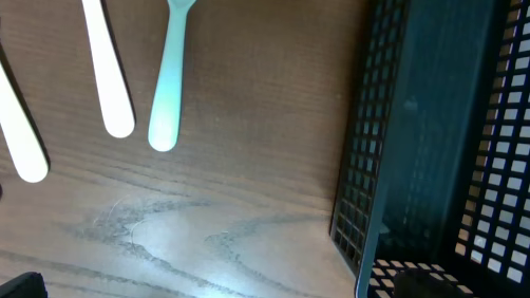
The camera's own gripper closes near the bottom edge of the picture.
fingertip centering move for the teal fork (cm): 4 left and 3 up
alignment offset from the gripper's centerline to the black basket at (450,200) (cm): 19 right and 8 down
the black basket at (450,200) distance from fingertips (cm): 27
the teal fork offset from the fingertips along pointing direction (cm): 19
